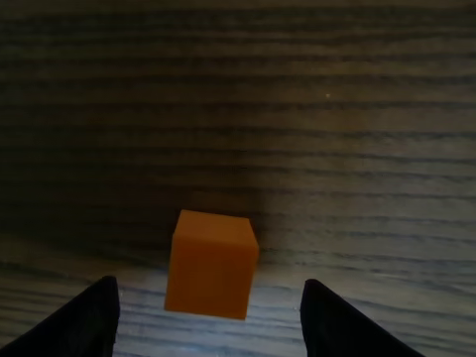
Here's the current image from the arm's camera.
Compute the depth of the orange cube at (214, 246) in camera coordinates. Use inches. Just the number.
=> 3.7
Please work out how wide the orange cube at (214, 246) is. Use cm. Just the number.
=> 2.5
